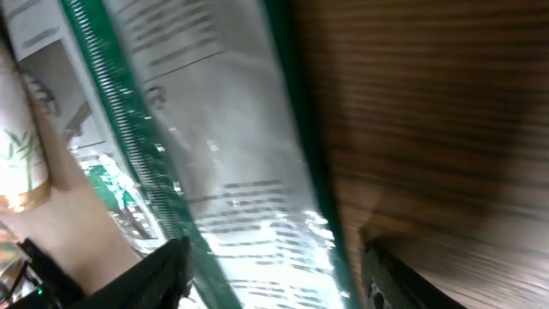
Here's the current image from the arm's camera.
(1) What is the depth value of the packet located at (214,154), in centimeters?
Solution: Its depth is about 10.6 cm.
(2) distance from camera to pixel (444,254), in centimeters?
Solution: Its depth is about 8.1 cm.
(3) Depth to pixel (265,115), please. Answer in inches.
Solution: Looks like 3.5 in.
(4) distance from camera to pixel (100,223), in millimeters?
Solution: About 251 mm.
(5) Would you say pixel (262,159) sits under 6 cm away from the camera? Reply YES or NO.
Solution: NO
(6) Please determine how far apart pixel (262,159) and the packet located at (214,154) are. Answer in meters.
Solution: Approximately 0.021 m.
